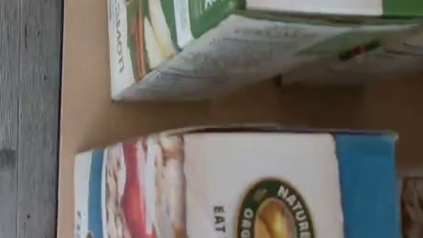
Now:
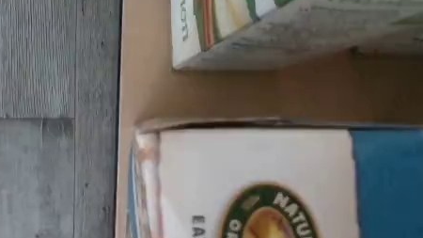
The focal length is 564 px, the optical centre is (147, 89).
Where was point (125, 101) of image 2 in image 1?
[66, 131]
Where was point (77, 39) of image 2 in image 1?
[20, 73]
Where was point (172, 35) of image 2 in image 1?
[110, 67]
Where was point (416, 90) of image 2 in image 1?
[335, 118]
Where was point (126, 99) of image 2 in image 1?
[66, 129]
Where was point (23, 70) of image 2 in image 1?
out of view
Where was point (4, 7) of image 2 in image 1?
out of view
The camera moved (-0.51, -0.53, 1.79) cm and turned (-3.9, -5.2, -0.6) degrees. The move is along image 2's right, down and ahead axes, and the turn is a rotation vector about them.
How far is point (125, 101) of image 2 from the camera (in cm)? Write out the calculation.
Match in image 1: (66, 131)
Lens distortion: small
Without the rotation = (66, 131) rotated by (3.9, 5.2, 0.6) degrees = (118, 92)
Parallax in y = 92 - 101 = -9 px, too small to triangulate
Depth ~ 32.5 cm
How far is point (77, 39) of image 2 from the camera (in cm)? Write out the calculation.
Match in image 1: (20, 73)
Lens distortion: small
Without the rotation = (20, 73) rotated by (3.9, 5.2, 0.6) degrees = (73, 34)
Parallax in y = 34 - 39 = -5 px, too small to triangulate
Depth ~ 40.4 cm
